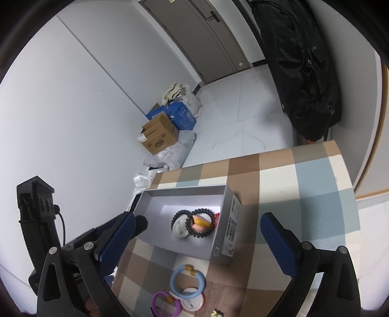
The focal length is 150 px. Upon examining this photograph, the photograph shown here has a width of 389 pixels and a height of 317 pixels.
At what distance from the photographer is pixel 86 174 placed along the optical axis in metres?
0.805

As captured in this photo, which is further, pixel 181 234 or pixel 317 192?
pixel 181 234

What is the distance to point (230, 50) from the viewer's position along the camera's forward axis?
5.412 feet

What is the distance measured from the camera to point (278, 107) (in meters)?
0.950

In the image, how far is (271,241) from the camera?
0.082 m

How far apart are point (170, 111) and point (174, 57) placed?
1.312 m

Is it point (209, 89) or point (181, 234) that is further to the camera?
point (209, 89)

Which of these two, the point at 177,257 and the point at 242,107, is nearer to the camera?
the point at 177,257

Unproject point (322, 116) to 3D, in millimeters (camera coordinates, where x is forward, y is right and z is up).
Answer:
(248, 292, 126)

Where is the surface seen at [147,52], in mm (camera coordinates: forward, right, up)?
(1331, -626, 1429)

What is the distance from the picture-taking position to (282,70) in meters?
0.250

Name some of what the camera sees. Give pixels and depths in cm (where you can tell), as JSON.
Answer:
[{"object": "white round badge", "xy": [178, 228], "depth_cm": 24.4}, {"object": "checked table", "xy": [304, 195], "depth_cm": 17.0}, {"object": "grey open box", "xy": [156, 195], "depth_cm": 28.7}, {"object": "purple bangle", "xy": [165, 303]}, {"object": "light blue bangle", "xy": [187, 282]}]

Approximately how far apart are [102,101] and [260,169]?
1217mm

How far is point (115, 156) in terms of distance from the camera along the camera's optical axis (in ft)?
3.302

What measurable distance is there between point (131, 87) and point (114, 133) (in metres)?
0.513

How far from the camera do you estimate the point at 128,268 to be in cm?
24.8

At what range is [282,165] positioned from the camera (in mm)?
221

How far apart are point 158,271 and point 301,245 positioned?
9.68 inches
